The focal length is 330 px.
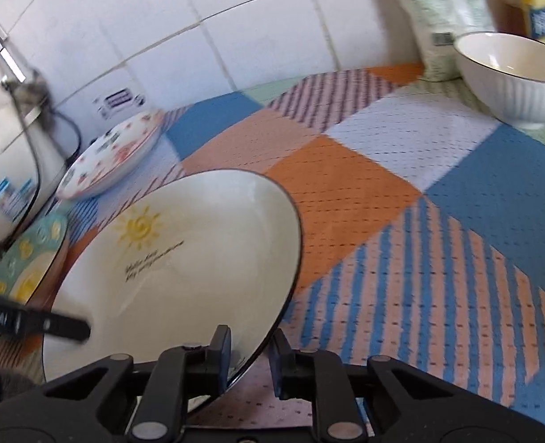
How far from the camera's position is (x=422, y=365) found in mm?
133

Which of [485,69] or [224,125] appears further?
[224,125]

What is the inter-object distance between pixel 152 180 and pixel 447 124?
1.043 feet

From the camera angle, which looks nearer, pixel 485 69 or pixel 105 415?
pixel 105 415

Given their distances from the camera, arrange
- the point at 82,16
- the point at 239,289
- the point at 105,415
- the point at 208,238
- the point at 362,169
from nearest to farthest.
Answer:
the point at 105,415
the point at 239,289
the point at 208,238
the point at 362,169
the point at 82,16

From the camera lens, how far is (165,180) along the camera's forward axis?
0.354 m

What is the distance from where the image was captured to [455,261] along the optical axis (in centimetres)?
16.4

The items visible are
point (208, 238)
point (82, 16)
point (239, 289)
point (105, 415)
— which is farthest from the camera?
point (82, 16)

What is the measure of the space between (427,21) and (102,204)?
43.8 centimetres

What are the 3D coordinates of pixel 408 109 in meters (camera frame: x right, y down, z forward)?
(0.130, -0.109, 0.284)

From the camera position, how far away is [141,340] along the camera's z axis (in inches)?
7.02

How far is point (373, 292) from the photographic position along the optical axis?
6.72 inches

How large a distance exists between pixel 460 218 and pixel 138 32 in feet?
1.559

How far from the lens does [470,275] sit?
0.154 meters

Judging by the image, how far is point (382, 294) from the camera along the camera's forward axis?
16.8 cm

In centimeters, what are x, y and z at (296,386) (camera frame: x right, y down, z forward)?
(0.8, 4.9, 8.9)

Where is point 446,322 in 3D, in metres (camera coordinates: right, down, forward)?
(0.088, 0.047, 0.142)

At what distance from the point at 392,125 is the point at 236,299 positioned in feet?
0.683

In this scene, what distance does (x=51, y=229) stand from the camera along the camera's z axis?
0.366m

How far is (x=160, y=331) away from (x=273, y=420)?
85 mm

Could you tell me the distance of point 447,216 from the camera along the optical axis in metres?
0.187

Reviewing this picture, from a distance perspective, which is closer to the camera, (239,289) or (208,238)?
(239,289)

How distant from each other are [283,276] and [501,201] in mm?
154
